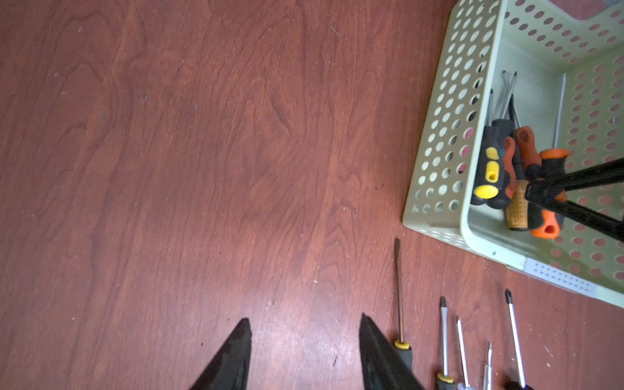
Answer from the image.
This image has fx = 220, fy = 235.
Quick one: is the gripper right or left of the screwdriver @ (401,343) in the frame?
left
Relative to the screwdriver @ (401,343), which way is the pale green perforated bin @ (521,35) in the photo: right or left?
right
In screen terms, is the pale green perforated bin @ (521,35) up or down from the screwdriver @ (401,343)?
up
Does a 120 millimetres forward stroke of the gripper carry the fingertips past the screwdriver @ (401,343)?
Yes.
